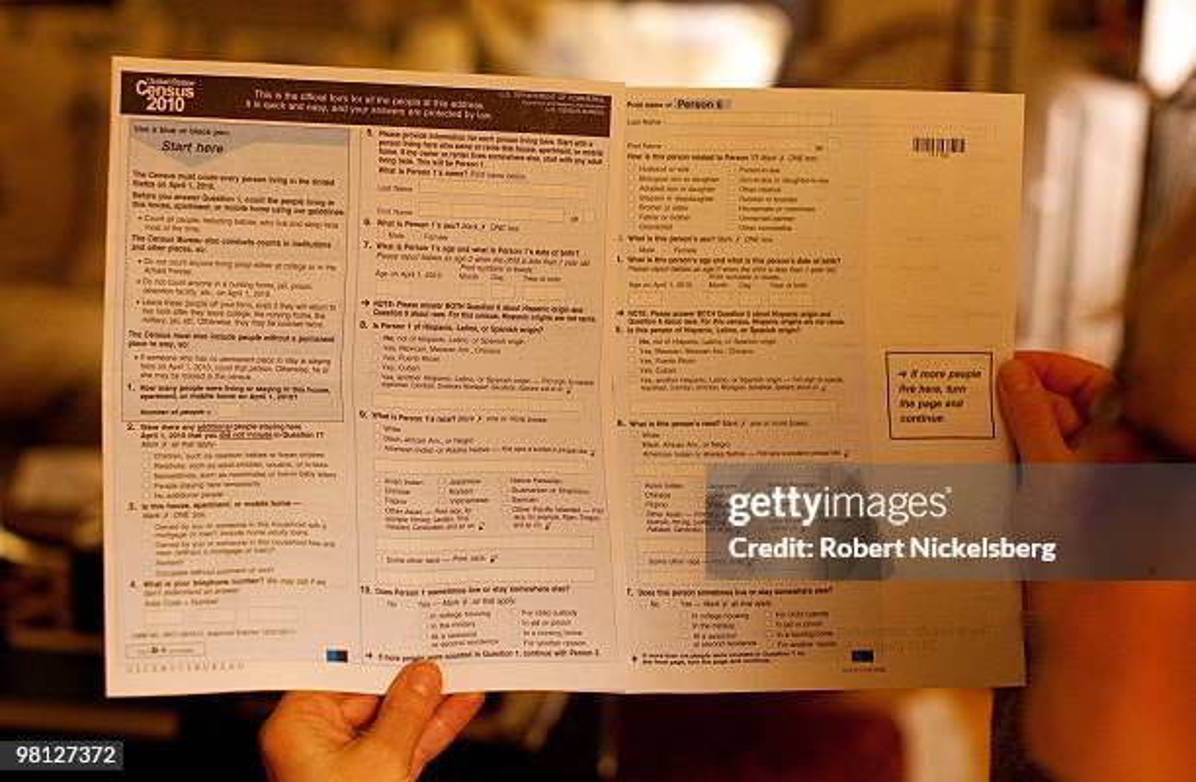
Operator: Tell me the distance from the camera to the white paper form @ (534,374). Use meters.
Robot: 0.822 metres
Operator: How far does the white paper form @ (534,374) extend at its longest? Use meters.
Robot: 0.410 metres
